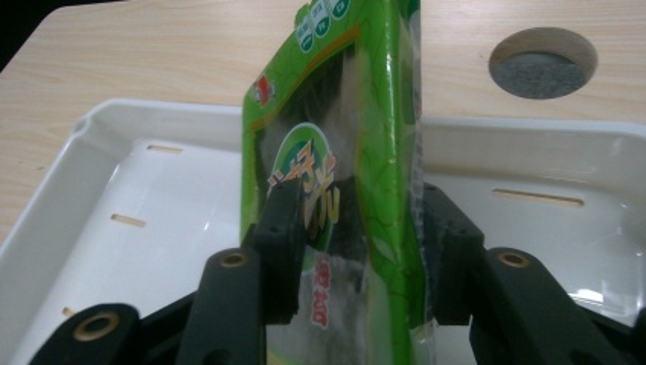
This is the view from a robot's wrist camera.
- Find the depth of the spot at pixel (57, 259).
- It's about 217 millimetres away.
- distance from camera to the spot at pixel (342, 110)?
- About 83 millimetres.
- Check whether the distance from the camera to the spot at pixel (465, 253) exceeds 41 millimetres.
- Yes.
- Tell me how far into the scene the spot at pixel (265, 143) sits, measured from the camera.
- It's about 149 millimetres away.
